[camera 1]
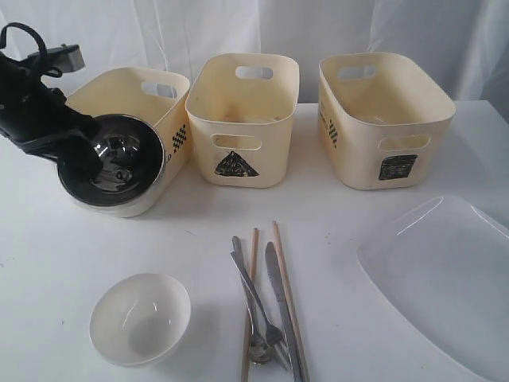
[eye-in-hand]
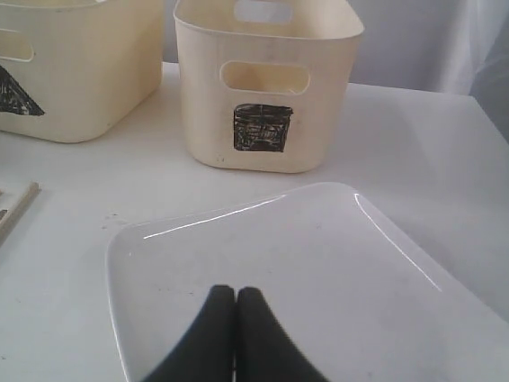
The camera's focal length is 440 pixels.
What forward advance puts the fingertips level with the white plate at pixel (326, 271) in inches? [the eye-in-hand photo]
8.3
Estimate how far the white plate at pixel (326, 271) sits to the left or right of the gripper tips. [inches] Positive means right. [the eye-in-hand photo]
3.0
